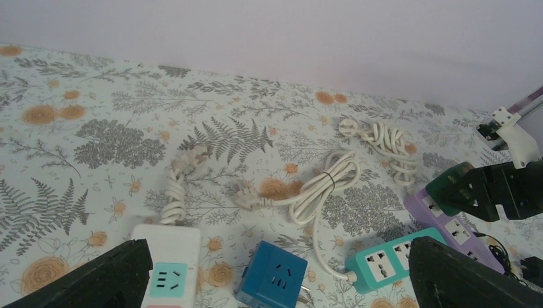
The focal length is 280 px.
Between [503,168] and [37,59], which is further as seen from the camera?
[37,59]

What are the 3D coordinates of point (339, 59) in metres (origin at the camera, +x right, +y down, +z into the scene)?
(0.134, -0.187, 0.554)

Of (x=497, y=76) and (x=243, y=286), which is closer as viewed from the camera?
(x=243, y=286)

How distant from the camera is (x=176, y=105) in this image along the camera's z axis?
0.48m

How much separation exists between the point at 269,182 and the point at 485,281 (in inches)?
14.89

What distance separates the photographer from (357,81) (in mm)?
605

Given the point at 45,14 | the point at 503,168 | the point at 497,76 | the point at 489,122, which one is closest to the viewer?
the point at 503,168

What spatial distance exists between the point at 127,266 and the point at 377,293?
1.240ft

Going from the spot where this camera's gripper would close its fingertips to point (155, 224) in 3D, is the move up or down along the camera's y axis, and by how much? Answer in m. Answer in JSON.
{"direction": "down", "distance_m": 0.050}

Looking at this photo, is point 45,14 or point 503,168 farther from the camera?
point 45,14

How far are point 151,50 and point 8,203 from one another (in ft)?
1.04

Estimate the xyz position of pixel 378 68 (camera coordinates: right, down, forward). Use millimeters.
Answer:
(224, -177, 583)

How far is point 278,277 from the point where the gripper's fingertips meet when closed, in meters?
0.22

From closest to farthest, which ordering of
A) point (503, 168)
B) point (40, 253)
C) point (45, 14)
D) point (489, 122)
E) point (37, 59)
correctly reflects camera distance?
point (40, 253)
point (503, 168)
point (489, 122)
point (45, 14)
point (37, 59)

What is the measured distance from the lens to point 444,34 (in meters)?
0.53

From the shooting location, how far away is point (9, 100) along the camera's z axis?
1.337 feet

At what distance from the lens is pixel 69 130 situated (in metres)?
0.40

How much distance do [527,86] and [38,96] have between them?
1.01 metres

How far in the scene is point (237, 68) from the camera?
1.815ft

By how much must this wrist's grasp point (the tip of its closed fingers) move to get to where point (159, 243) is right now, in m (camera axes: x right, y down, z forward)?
(-0.130, 0.068, 0.218)

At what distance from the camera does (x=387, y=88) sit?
0.63 meters

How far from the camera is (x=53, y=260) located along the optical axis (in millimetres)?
305

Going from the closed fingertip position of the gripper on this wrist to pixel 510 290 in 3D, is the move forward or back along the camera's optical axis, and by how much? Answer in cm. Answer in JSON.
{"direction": "back", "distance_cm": 3.8}

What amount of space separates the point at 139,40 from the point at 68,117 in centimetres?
17.6

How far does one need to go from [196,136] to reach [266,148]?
4.59 inches

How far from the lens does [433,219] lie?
1.426 feet

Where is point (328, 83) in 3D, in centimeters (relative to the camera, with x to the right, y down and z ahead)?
(12.1, -15.1, 60.5)
